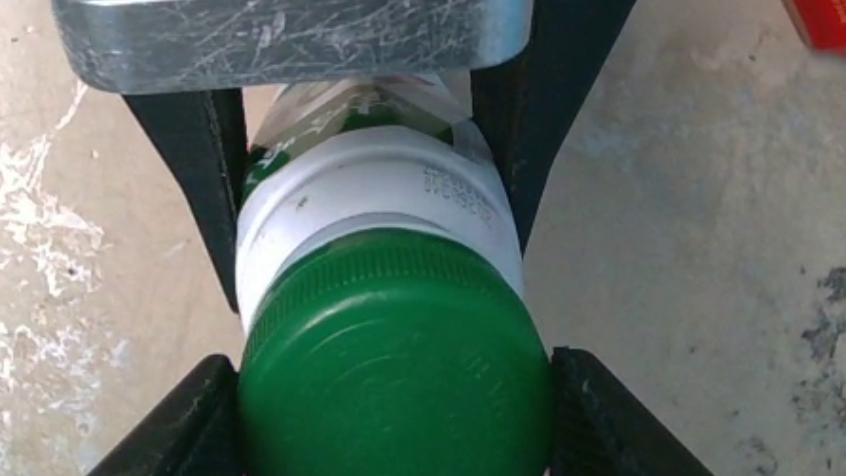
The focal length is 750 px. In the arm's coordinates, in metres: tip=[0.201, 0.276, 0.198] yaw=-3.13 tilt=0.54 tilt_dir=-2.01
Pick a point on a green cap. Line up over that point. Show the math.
Green cap: at (397, 374)
Spot straight below the gripper: (398, 391)
Offset right in the image ≈ -0.003 m
Offset up in the image ≈ 0.006 m
Image right, in the arm's axes = (cos(yaw), sin(yaw)) = (cos(-3.13), sin(-3.13)) = (-1.000, -0.012)
Image up, in the arm's axes = (-sin(yaw), cos(yaw)) = (0.012, -1.000)
Move = offset right × image right + offset up × image up = -0.003 × (-1.000, -0.012) + 0.006 × (0.012, -1.000) = (0.003, -0.006) m
Target = tip + move = (0.201, 0.276) + (0.003, -0.006) = (0.204, 0.270) m
Distance to move = √(0.003² + (-0.006)²) = 0.007 m
Lined up before the move (within 0.02 m)? 0.007 < 0.02, so yes
